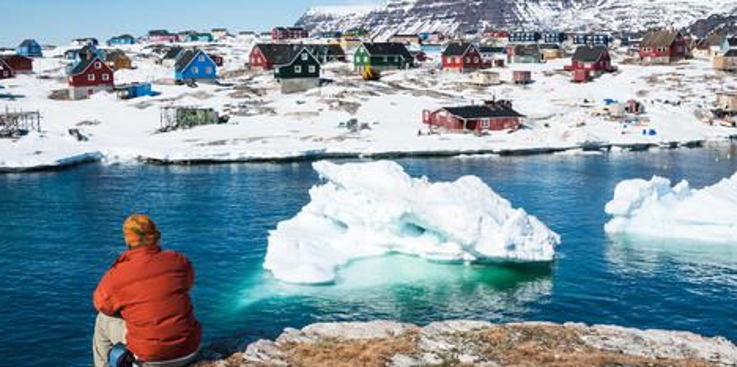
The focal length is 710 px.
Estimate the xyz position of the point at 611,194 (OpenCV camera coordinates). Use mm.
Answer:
(18165, 824, 52861)

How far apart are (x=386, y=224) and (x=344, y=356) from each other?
69.8 feet

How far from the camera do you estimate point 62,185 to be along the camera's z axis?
59.9 metres

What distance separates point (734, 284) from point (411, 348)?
23740mm

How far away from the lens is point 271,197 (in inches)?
2080

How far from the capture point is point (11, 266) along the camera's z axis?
35.4 m

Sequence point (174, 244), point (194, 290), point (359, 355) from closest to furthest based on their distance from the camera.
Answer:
point (359, 355)
point (194, 290)
point (174, 244)

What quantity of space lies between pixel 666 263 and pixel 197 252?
23924 millimetres

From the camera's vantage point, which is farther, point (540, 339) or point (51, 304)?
point (51, 304)

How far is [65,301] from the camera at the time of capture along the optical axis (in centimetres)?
2997

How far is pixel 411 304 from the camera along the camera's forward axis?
95.1ft

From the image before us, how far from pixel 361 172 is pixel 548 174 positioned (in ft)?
99.0

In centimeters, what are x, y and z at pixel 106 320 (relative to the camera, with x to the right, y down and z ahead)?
(-439, 229, 1202)

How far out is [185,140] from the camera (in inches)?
3154

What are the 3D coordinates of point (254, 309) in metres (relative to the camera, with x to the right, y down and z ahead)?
(-4.56, 5.03, 28.58)

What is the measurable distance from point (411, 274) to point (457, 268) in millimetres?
2513

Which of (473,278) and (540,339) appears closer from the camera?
(540,339)

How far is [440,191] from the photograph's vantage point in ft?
113

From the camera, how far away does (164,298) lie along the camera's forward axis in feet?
38.4

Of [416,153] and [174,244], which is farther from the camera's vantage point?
[416,153]

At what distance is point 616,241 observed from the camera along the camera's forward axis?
129 feet

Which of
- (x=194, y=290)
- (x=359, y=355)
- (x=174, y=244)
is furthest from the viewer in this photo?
(x=174, y=244)

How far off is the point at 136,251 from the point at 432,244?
78.7 feet
